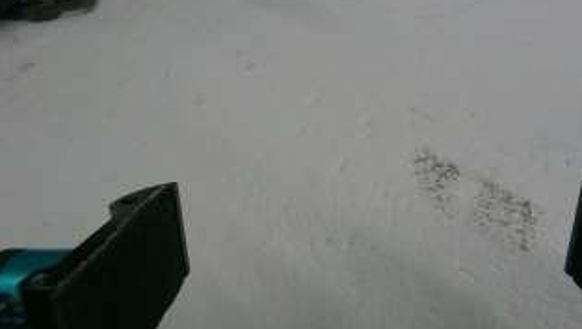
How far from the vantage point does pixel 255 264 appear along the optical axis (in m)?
0.14

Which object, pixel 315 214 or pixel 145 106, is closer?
pixel 315 214

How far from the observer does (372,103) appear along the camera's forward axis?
18.0cm

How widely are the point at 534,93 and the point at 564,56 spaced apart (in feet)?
0.10

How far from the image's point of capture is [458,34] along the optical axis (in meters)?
0.20

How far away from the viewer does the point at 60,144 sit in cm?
19.3

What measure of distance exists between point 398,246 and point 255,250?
0.05m

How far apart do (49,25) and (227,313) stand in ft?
0.73

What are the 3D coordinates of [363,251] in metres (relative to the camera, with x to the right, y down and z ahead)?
(0.025, 0.030, 0.136)

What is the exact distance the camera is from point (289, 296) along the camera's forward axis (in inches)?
5.14

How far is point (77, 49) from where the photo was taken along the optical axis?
0.790 ft

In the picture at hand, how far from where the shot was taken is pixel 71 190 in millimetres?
174

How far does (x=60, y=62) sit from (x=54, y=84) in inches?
0.76

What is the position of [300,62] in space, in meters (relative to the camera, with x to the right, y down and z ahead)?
(0.005, -0.051, 0.205)

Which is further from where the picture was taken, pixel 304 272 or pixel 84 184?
pixel 84 184

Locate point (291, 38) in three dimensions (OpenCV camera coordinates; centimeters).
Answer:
(0.1, -6.7, 21.9)

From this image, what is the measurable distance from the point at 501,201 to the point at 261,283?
90 mm

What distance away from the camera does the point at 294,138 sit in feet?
0.57

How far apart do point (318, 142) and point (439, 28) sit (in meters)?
0.10

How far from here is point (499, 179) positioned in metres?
0.14

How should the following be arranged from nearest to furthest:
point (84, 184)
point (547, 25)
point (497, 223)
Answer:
point (497, 223)
point (84, 184)
point (547, 25)

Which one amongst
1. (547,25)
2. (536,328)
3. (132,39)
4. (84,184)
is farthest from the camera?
(132,39)

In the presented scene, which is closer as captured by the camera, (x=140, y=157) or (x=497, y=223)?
(x=497, y=223)
